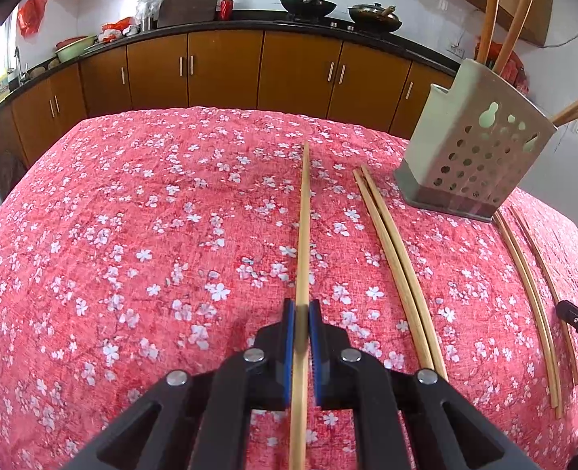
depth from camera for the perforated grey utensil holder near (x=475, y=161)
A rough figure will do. Seen from the camera, the perforated grey utensil holder near (x=475, y=161) lies at a depth of 6 in.
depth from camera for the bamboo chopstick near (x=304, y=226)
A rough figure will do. Seen from the camera, the bamboo chopstick near (x=304, y=226) lies at a depth of 6 in.
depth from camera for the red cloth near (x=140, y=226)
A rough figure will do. Seen from the camera, the red cloth near (x=140, y=226) lies at a depth of 6 in.
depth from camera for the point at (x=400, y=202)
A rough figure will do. Seen from the camera, the point at (x=400, y=202) lies at a depth of 8 in.
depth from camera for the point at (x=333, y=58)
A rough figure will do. Seen from the camera, the point at (x=333, y=58) lies at a depth of 37 in.
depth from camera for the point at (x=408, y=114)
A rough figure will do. Seen from the camera, the point at (x=408, y=114) lies at a depth of 44 in.
